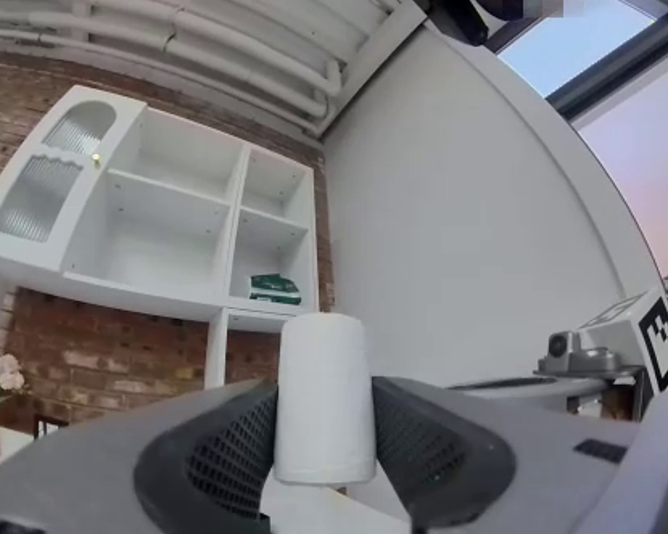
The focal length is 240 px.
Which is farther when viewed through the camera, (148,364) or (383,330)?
(383,330)

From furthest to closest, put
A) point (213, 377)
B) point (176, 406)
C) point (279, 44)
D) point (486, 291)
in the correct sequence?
point (279, 44)
point (486, 291)
point (213, 377)
point (176, 406)

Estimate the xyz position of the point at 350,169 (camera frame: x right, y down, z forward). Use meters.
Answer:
(0.101, -0.594, 1.411)

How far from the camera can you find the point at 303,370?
0.102 metres

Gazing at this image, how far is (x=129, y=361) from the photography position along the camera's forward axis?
2.065 feet

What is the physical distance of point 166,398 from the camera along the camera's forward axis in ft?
2.167

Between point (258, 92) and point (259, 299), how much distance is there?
4.304 ft

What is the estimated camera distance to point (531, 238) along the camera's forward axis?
23.33 inches

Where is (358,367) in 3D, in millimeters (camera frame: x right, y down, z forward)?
(11, 45, 105)

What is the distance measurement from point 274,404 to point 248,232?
0.850 metres

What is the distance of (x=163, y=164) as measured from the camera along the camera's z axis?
2.796 feet

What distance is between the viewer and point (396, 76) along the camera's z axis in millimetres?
1229

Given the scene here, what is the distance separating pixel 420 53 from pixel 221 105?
1.274m

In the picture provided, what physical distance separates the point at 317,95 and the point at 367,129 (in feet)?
1.392

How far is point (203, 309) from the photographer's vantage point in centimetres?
62.4

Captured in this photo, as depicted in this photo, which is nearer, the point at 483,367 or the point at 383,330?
the point at 483,367

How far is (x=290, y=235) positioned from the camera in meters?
0.919

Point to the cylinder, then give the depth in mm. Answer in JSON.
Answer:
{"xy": [324, 391], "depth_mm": 96}
